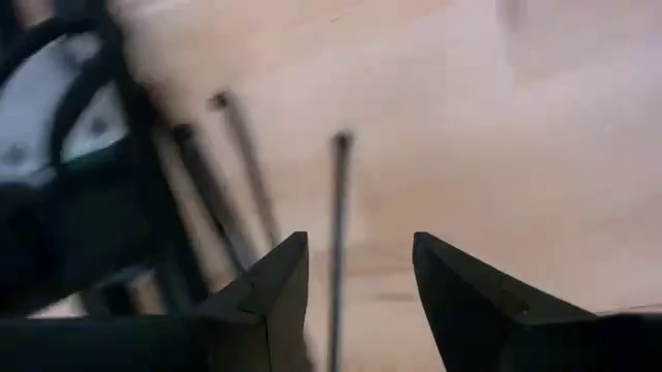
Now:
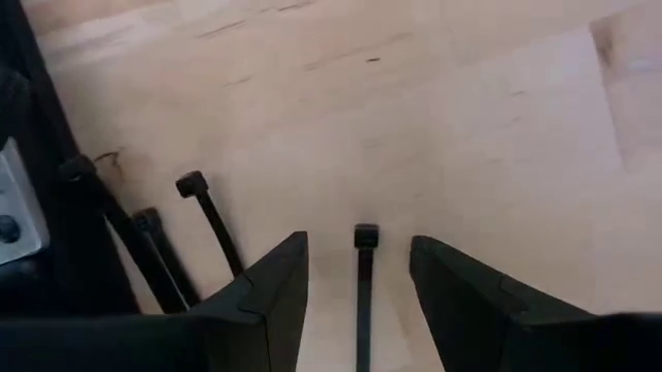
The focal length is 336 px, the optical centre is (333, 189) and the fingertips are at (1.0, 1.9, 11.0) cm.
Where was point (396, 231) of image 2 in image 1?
[366, 134]
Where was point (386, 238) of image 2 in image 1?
[358, 139]
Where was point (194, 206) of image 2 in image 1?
[219, 118]
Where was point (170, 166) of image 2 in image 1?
[202, 89]
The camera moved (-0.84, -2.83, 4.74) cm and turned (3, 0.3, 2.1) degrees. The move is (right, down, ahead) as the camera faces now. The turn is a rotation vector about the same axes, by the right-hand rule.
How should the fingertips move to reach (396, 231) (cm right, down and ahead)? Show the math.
In image 1: (366, 134)
Lens distortion: small
With the camera's turn undone = (366, 134) rotated by (-3, -0.3, -2.1) degrees = (362, 151)
Shift in y = 151 - 231 = -80 px
Pixels from centre = 151 - 189 = -38 px
Depth = (focal length · move down - pixels from centre · move ahead) / shift = (336 · (-2.83) - (-38) · 4.74) / (-80) = (-950.88 - (-180.12)) / (-80) = -770.76 / (-80) = 9.6 cm
Right of the camera = (x - centre x) · depth / focal length = (396 - 333) · 9.6 / 336 = 1.8 cm
Down from the camera = (y - centre y) · depth / focal length = (231 - 189) · 9.6 / 336 = 1.2 cm
From the fingertips = (right, down, depth) - fingertips = (1.8, 1.2, 9.6) - (1.0, 1.9, 11.0) = (0.8, -0.7, -1.4) cm
Is that point where the fingertips would close? maybe
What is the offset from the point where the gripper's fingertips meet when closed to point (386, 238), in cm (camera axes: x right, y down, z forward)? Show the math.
In image 1: (358, 139)
Lens distortion: small
With the camera's turn undone = (358, 139) rotated by (-3, -0.3, -2.1) degrees = (355, 156)
Shift in y = 156 - 238 = -82 px
Pixels from centre = 156 - 189 = -33 px
Depth = (focal length · move down - pixels from centre · move ahead) / shift = (336 · (-2.83) - (-33) · 4.74) / (-82) = (-950.88 - (-156.42)) / (-82) = -794.46 / (-82) = 9.7 cm
Right of the camera = (x - centre x) · depth / focal length = (386 - 333) · 9.7 / 336 = 1.5 cm
Down from the camera = (y - centre y) · depth / focal length = (238 - 189) · 9.7 / 336 = 1.4 cm
From the fingertips = (right, down, depth) - fingertips = (1.5, 1.4, 9.7) - (1.0, 1.9, 11.0) = (0.5, -0.5, -1.3) cm
Is that point where the fingertips would close? yes
